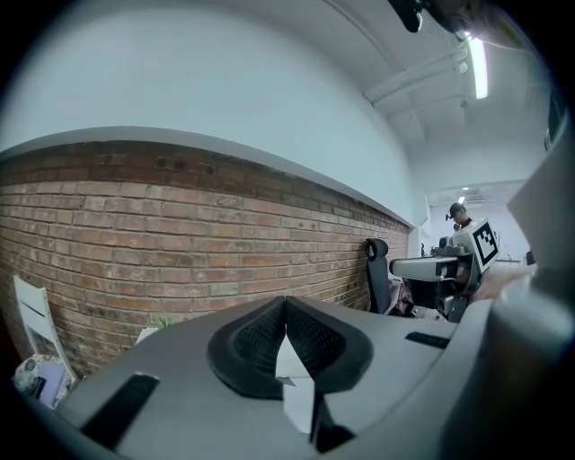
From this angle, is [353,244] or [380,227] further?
[380,227]

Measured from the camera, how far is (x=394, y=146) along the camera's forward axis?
1.387 metres

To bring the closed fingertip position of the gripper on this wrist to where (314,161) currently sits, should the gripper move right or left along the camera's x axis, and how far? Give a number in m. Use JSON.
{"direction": "right", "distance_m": 0.125}

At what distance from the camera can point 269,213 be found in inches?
23.35

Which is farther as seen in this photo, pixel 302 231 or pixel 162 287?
pixel 302 231

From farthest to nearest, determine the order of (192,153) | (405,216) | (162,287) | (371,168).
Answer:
(405,216), (371,168), (192,153), (162,287)

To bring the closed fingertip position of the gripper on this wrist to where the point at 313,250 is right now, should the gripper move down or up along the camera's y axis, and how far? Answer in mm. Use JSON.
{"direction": "down", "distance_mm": 54}

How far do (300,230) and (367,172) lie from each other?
669 millimetres

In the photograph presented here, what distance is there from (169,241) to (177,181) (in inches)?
8.48

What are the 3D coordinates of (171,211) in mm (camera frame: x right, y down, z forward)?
(-396, -68, 394)

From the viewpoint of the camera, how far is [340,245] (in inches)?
33.37

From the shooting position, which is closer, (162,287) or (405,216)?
(162,287)

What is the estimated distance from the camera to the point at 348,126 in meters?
0.736

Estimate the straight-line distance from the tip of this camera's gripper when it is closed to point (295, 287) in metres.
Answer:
0.602

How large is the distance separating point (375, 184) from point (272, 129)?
2.860 ft

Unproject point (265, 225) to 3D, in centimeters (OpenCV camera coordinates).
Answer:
(-7.9, -2.5, 58.3)

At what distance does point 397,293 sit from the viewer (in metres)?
1.054

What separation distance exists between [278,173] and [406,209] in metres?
1.903

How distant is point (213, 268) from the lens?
0.469 meters

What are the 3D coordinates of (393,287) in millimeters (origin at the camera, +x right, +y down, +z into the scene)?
(1124, 590, 1106)

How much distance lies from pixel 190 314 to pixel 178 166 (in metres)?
0.565

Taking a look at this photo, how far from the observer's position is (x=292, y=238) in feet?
2.146

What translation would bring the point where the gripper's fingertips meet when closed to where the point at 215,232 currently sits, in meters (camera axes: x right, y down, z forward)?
(-0.265, -0.048, 0.366)

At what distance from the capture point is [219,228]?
0.485 metres

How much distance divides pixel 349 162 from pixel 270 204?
1.781ft

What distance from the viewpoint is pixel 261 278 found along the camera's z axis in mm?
569

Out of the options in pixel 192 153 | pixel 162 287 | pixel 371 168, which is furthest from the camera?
pixel 371 168
